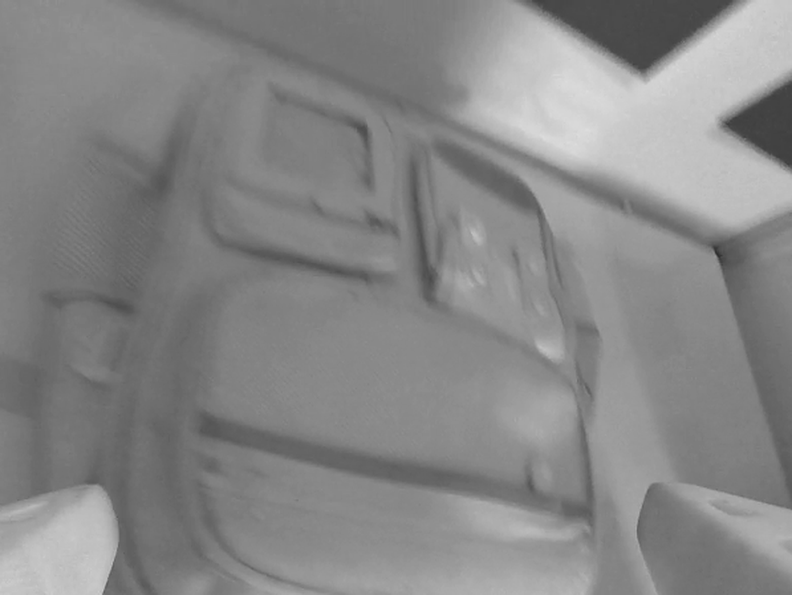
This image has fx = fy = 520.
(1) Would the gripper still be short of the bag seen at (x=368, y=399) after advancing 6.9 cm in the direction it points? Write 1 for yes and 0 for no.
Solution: 1
